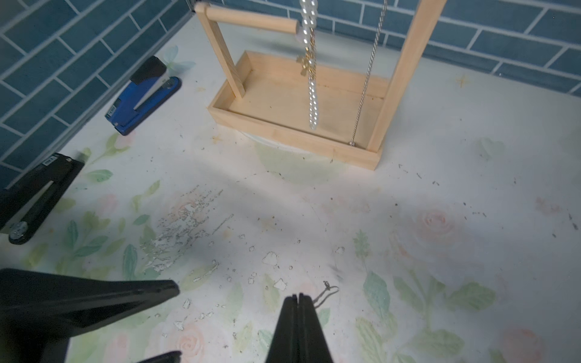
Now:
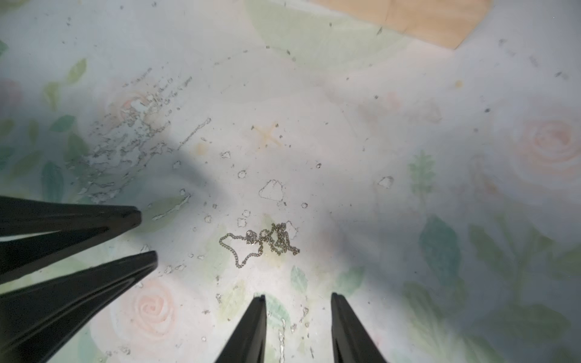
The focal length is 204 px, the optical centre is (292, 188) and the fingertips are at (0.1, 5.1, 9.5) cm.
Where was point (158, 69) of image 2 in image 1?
[203, 185]
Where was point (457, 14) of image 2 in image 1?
[367, 157]
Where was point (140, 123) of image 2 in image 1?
[190, 218]
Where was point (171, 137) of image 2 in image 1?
[208, 226]
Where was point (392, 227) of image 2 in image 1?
[345, 280]
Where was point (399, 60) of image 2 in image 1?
[343, 177]
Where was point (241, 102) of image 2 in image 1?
[252, 203]
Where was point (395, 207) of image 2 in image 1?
[347, 267]
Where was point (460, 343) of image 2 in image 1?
[396, 361]
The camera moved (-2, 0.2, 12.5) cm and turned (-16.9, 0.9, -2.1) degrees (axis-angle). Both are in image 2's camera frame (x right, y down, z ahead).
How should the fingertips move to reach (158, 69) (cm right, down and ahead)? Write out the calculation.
Same point in image 1: (203, 185)
Lens distortion: small, but non-square pixels can throw off triangulation
Estimated depth: about 21.3 cm
Right of the camera: about -14.1 cm
Down from the camera: about -11.6 cm
Offset = (right, down, depth) - fingertips = (-14.1, -11.6, 21.3) - (0.1, 5.1, 9.5) = (-14.2, -16.7, 11.8) cm
If I closed now, would that point be between the fingertips? no
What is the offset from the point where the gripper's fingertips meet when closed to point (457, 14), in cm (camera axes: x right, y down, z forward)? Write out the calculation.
Same point in image 1: (367, 157)
Lens distortion: small
Corrected for the turn = (367, 157) rotated by (16.9, -0.9, 2.1) degrees = (372, 94)
Disparity in x = 372 - 457 = -85 px
Pixels from centre = 372 - 292 = 80 px
Depth = (focal length * move right - pixels from centre * move ahead) / disparity = (204 * (-2) - 80 * 12.5) / (-85) = (-408 - 1000) / (-85) = -1408 / (-85) = 16.6 cm
Right of the camera: about 13.3 cm
Down from the camera: about -13.2 cm
Offset = (right, down, depth) - fingertips = (13.3, -13.2, 16.6) - (0.1, 5.1, 9.5) = (13.2, -18.3, 7.1) cm
If I closed now, would that point be between the fingertips? no
